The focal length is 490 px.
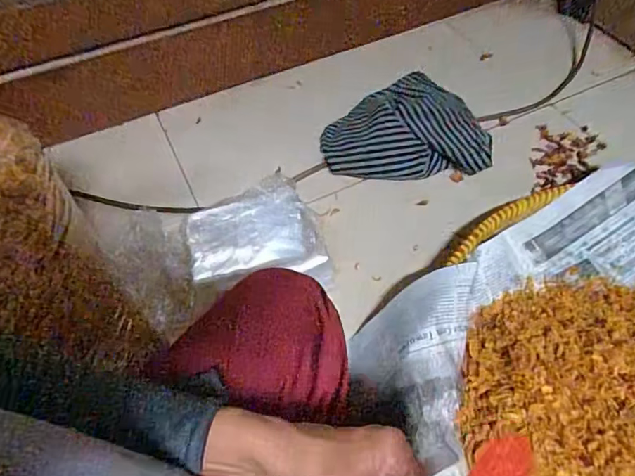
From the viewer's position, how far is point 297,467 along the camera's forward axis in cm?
30.3

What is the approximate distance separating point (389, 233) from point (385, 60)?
1.251 feet

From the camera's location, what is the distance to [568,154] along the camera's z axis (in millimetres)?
690

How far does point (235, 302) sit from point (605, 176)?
46.7 centimetres

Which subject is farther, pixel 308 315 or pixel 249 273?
pixel 249 273

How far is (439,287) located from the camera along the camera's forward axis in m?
0.493

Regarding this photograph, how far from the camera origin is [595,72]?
2.661ft

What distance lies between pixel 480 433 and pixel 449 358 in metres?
0.073

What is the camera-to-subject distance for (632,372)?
1.433 feet

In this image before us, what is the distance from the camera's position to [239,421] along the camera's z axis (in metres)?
0.316

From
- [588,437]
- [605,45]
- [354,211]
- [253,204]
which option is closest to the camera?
[588,437]

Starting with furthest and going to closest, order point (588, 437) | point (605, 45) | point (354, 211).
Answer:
1. point (605, 45)
2. point (354, 211)
3. point (588, 437)

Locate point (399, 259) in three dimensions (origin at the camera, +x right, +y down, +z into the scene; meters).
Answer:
(0.104, 0.028, 0.612)

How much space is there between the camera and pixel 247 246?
0.516 meters

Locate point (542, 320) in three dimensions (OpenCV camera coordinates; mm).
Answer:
(241, 88, 503)

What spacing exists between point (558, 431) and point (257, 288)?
0.304 meters

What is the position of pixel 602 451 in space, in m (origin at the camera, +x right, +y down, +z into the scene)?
(0.247, 0.185, 0.400)

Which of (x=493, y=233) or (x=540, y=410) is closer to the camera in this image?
(x=540, y=410)

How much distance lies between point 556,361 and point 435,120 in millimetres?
376

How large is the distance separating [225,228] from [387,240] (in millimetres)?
214

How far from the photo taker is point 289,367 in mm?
410

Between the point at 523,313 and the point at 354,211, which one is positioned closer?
the point at 523,313

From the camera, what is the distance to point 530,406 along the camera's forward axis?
43.4 centimetres
